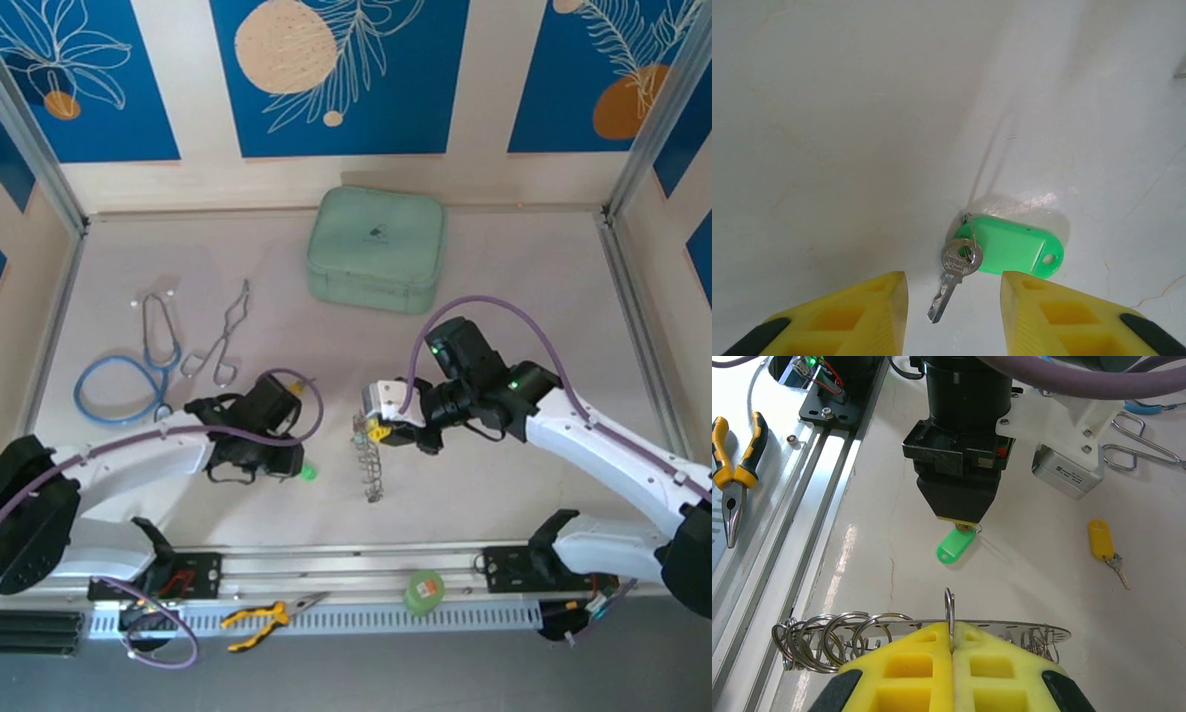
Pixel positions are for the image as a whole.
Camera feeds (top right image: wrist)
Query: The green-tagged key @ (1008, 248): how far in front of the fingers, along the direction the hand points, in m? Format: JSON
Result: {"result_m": 0.023}
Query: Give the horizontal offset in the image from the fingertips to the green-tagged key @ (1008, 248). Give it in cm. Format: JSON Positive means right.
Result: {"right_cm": 2.2}
